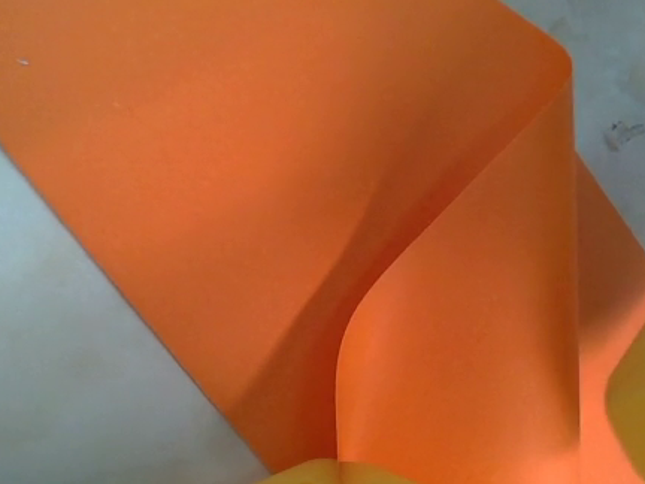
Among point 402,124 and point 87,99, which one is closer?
point 87,99

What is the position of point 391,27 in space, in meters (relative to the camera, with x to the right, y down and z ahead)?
(0.014, -0.042, 0.118)

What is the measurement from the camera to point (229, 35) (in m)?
0.104

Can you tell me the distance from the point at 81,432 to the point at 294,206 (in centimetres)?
4.8

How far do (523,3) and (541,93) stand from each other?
22 mm

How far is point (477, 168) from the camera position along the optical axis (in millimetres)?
118

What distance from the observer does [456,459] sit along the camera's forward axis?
0.333ft

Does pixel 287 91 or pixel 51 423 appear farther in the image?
pixel 287 91

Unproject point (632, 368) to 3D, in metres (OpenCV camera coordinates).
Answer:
(0.047, 0.019, 0.086)

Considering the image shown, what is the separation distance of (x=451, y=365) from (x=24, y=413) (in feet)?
0.228

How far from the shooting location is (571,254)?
0.401ft

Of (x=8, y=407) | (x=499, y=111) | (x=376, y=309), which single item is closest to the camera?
(x=8, y=407)

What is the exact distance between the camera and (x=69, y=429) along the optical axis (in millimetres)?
82

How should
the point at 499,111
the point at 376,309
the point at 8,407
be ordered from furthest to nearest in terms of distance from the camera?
1. the point at 499,111
2. the point at 376,309
3. the point at 8,407

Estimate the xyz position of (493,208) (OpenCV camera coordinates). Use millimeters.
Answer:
(34, -7, 117)

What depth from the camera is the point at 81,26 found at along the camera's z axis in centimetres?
9.5

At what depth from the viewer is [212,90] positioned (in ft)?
0.330

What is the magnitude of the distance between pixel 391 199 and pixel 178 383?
0.050 metres

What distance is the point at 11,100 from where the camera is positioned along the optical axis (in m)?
0.089

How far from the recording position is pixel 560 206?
0.124 meters

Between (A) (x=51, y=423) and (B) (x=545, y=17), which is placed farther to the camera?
(B) (x=545, y=17)

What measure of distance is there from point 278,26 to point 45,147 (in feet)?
0.150

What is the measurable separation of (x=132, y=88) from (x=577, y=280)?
9.3 centimetres
